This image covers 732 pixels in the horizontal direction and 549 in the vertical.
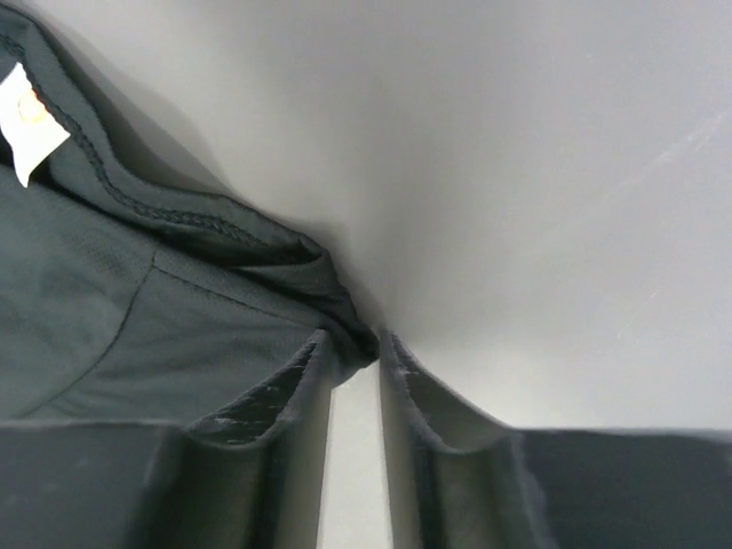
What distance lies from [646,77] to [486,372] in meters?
0.095

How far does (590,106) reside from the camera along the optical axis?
0.363 ft

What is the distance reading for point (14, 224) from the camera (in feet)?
0.498

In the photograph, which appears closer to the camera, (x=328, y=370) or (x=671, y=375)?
(x=328, y=370)

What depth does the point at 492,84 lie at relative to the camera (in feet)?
0.371

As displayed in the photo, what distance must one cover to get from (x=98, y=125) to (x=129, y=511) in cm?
13.3

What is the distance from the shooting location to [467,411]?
84mm

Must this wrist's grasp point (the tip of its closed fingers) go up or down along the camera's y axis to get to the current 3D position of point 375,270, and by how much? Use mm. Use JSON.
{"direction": "up", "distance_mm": 23}

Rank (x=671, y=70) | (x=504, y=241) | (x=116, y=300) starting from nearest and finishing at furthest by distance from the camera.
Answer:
1. (x=671, y=70)
2. (x=504, y=241)
3. (x=116, y=300)

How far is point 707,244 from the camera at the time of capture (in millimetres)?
119

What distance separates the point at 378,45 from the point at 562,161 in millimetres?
57

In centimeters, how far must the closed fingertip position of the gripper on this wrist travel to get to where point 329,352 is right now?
2.3

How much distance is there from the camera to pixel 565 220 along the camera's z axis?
0.406ft

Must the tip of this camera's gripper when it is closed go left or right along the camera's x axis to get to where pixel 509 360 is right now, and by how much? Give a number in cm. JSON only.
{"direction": "right", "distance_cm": 5.1}

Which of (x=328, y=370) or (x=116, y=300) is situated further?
(x=116, y=300)

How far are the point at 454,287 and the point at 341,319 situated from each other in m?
0.038

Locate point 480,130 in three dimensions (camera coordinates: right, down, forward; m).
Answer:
(0.030, -0.039, 0.118)

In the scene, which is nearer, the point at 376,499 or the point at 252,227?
the point at 252,227

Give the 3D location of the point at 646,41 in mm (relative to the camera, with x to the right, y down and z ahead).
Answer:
(65, -55, 103)

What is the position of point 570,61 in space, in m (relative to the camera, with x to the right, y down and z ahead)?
(0.049, -0.053, 0.107)

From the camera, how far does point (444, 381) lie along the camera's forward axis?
15.6 centimetres

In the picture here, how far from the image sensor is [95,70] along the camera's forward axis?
0.435ft

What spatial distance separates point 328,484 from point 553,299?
125 mm

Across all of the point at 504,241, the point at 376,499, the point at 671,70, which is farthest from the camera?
the point at 376,499

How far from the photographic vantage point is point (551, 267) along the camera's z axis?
0.428 feet

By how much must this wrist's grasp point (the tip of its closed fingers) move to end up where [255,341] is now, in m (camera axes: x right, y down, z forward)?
(-0.034, 0.002, 0.005)
